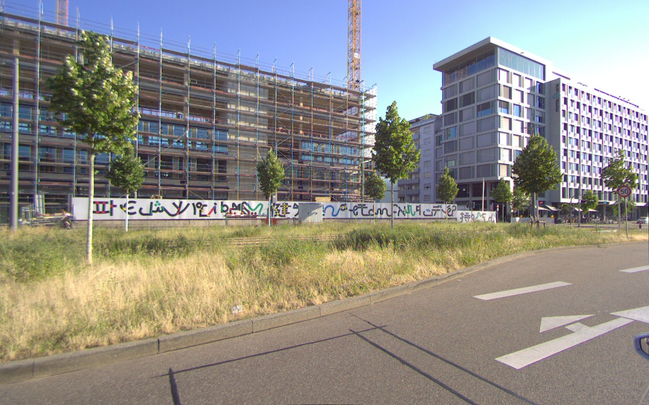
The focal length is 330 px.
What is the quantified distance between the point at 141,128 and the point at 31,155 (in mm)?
10712

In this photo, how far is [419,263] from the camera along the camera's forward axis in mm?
7694

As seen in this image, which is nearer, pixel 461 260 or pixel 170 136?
pixel 461 260

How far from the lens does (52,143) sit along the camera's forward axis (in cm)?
3561

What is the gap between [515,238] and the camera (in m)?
13.9

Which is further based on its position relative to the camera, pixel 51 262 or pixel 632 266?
pixel 632 266

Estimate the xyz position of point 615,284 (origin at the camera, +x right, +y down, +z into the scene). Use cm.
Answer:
(580, 153, 670)

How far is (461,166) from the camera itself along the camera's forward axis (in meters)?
73.4

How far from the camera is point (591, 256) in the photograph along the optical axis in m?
10.5

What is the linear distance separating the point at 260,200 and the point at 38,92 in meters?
32.1

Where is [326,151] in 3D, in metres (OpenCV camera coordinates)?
(-0.04, -7.86, 50.87)

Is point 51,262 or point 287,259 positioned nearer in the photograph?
point 51,262

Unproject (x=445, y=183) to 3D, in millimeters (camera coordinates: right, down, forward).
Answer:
(13011, -2263, 36556)

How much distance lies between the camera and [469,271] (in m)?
7.61

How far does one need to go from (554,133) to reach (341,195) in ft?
181

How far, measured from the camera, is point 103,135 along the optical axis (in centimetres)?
851

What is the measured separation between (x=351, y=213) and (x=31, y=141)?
36.0 meters

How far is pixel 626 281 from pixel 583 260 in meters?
2.90

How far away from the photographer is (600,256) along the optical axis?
34.8 feet

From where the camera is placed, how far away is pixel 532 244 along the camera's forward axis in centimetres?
1267

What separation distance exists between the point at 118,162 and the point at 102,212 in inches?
560

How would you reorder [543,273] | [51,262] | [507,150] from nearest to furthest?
[51,262], [543,273], [507,150]

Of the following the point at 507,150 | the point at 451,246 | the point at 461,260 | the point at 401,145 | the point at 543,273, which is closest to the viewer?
the point at 543,273
